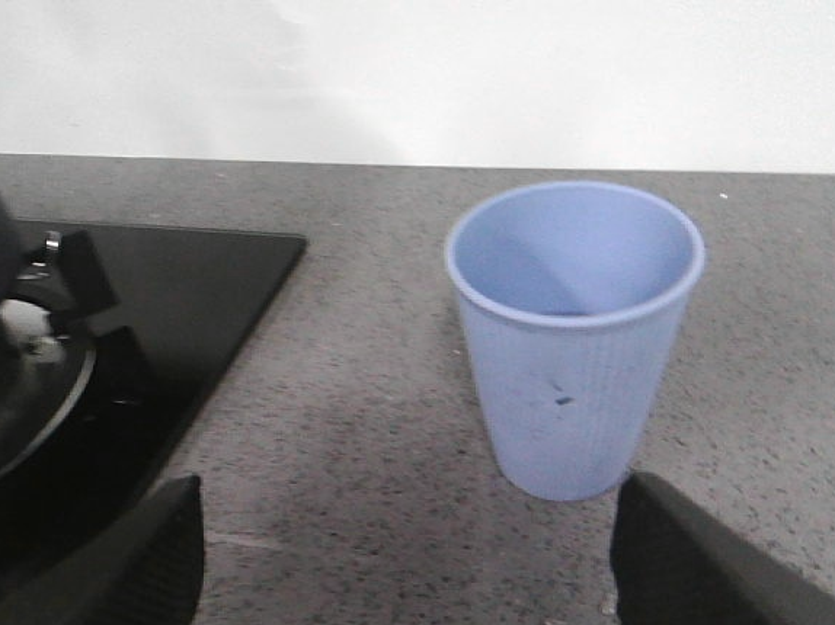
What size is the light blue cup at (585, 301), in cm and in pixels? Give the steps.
Physical size: about 11.3 cm
Endpoints: (556, 182), (626, 465)
Size in pixels = sqrt((626 - 556)^2 + (465 - 182)^2) = 292 px
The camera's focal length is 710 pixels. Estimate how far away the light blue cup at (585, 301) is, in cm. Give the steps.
Depth = focal length * physical size / size in pixels = 710 * 11.3 / 292 = 27.5 cm
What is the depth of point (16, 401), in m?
0.350
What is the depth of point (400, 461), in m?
0.315
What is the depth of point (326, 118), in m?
0.508
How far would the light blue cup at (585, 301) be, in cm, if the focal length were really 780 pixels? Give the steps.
Depth = focal length * physical size / size in pixels = 780 * 11.3 / 292 = 30.2 cm
